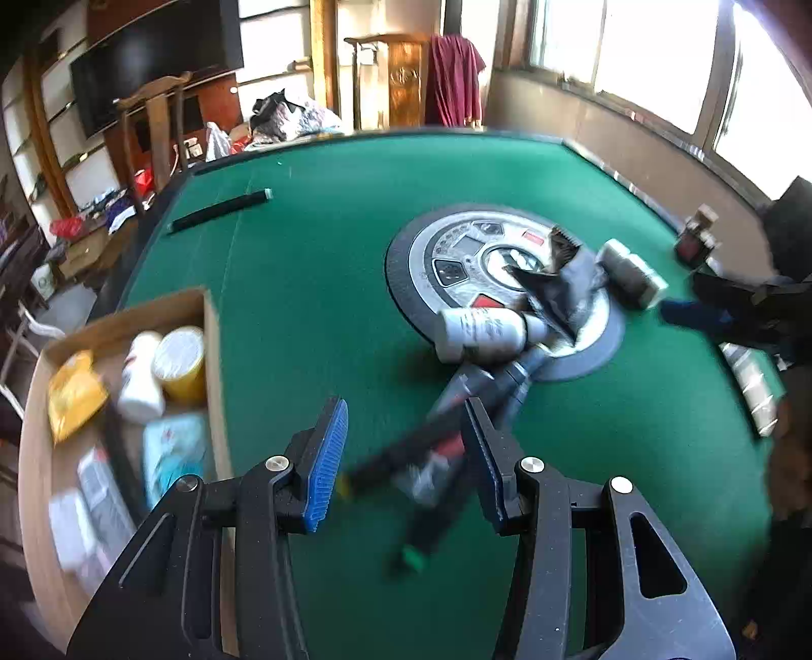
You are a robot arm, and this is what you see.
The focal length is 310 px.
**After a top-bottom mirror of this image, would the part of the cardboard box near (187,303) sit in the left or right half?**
left

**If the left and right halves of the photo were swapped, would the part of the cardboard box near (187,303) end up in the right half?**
yes

